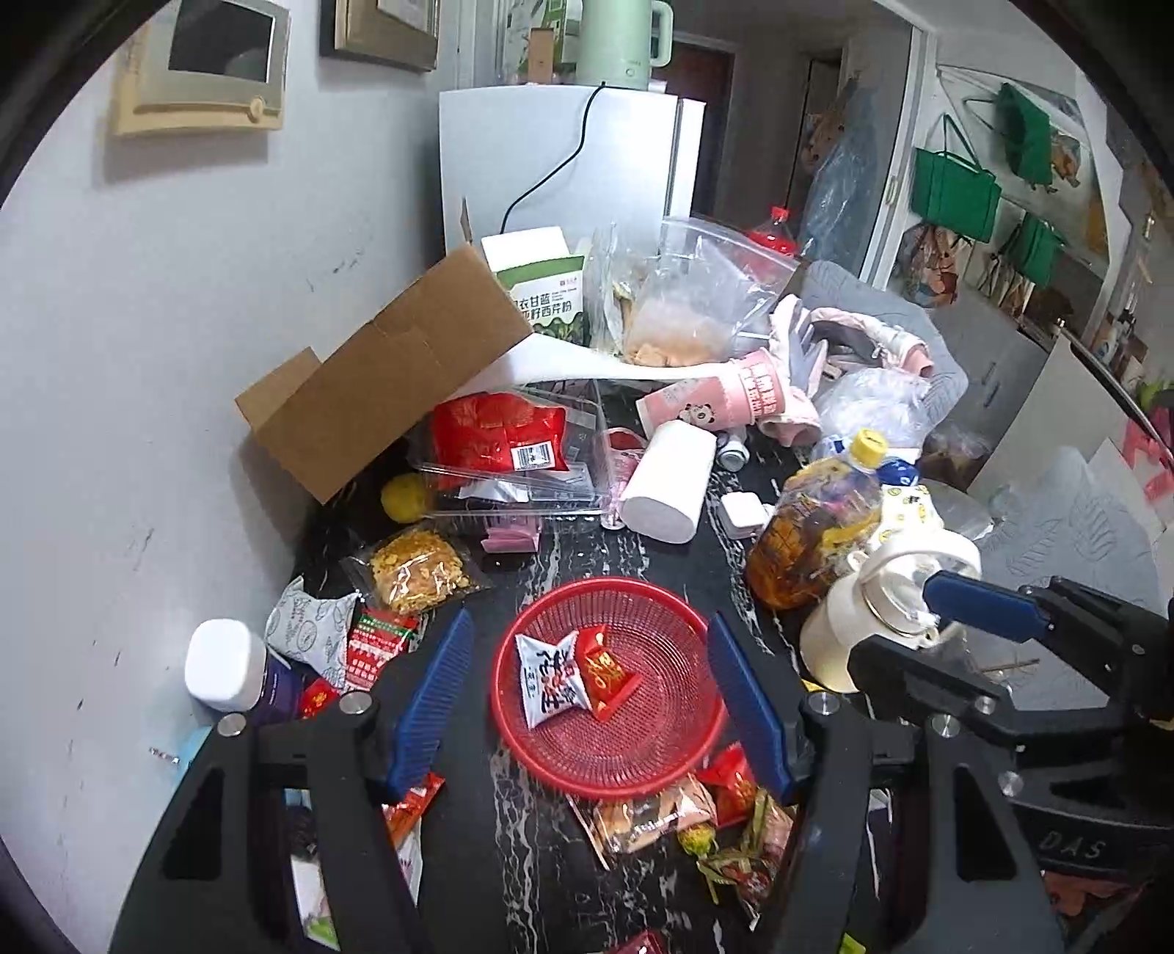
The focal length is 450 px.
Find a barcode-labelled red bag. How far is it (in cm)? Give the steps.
Position in the image: (478, 432)
Endpoints: (432, 435), (564, 430)
Apparent size = √((564 − 432)² + (435 − 430)²) = 132 px
Real size ≈ 13.3 cm
Distance = focal length × real size / apparent size = 450 × 13.3 / 132 = 45.3 cm
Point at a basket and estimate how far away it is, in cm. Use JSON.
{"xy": [633, 753], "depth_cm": 32.3}
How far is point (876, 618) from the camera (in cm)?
28.3
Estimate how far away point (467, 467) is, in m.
0.427
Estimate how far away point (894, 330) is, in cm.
51.4
